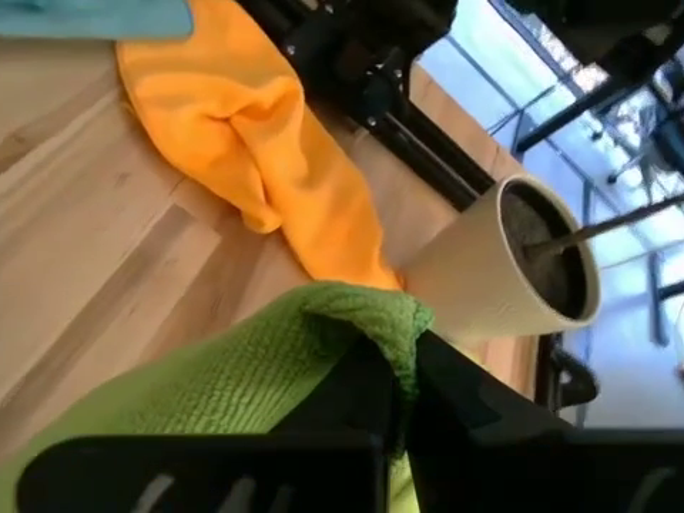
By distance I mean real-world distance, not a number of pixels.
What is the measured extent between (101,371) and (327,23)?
40.0 centimetres

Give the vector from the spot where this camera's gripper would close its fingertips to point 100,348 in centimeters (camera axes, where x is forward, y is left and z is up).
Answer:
(17.4, 16.0, -3.7)

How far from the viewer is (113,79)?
0.361 meters

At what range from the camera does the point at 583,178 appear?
10.230ft

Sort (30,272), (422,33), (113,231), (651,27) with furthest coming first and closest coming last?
1. (422,33)
2. (113,231)
3. (30,272)
4. (651,27)

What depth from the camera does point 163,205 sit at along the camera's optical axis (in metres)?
0.344

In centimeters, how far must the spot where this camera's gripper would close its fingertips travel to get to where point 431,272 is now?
30.4

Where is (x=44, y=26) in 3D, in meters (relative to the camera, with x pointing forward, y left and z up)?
(0.322, 0.207, 0.160)

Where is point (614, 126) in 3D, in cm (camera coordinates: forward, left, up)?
(321.7, -193.5, 92.3)

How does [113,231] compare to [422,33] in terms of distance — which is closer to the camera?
[113,231]

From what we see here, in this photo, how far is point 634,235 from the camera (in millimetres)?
3295

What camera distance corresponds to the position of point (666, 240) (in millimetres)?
3234

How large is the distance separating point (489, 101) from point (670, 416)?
208.9cm

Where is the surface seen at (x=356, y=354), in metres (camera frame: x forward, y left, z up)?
(0.082, -0.003, -0.017)

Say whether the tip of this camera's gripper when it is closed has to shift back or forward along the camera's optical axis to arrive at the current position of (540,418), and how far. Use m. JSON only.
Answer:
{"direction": "back", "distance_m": 0.048}

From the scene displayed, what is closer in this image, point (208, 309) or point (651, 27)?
point (651, 27)

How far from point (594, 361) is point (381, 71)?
2381 millimetres

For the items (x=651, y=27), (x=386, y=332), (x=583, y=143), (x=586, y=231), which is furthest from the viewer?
(x=583, y=143)

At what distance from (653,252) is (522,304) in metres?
3.643

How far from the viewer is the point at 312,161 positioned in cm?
40.6

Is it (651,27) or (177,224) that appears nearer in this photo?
(651,27)

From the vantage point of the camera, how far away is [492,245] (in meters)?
0.341

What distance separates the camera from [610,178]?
3392 millimetres

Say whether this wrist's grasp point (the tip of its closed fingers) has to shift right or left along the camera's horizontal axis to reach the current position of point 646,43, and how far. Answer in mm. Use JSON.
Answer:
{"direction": "right", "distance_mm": 155}

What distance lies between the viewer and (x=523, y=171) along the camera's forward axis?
0.690 meters

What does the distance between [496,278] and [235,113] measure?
9.85 inches

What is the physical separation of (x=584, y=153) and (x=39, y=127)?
142.87 inches
